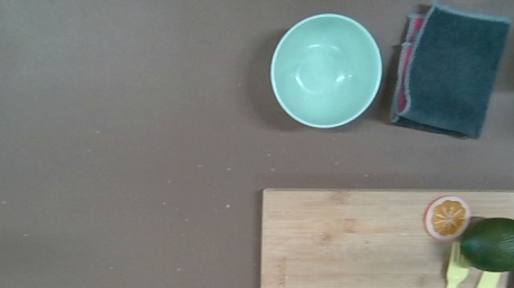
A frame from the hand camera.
[request] How far into the scene is the orange slice, counting from the camera in centimeters?
[reply] 53.8cm
[request] Before I do anything, I need to know how wide the orange slice is. Use centimeters.
[reply] 5.7cm
[request] I want to know how far the orange slice at <446, 217> is from the cutting board at <354, 267>. Use centimeters.
[reply] 13.0cm
